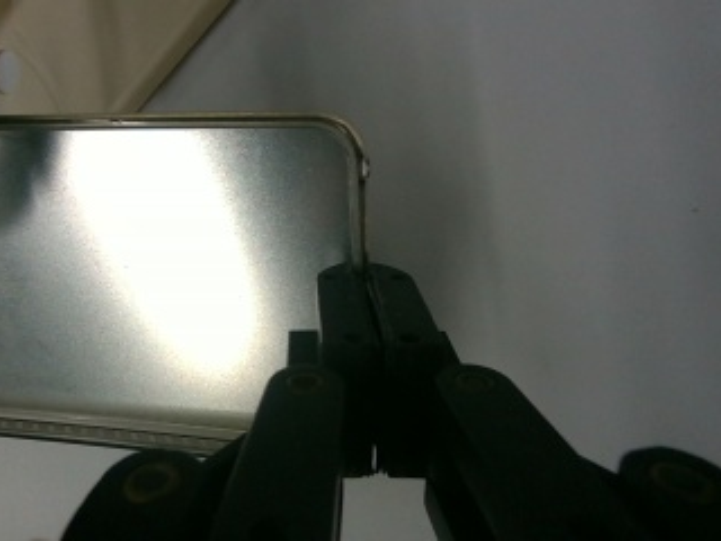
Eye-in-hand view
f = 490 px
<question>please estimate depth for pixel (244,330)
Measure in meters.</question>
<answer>0.110 meters</answer>
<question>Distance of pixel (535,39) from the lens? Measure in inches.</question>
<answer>5.3 inches</answer>
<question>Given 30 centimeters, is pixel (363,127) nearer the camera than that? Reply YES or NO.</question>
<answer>YES</answer>
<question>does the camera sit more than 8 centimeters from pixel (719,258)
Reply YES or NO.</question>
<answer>YES</answer>
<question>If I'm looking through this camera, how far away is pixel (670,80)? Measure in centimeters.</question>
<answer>12.7 centimeters</answer>
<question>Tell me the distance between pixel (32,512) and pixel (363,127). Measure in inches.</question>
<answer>9.4 inches</answer>
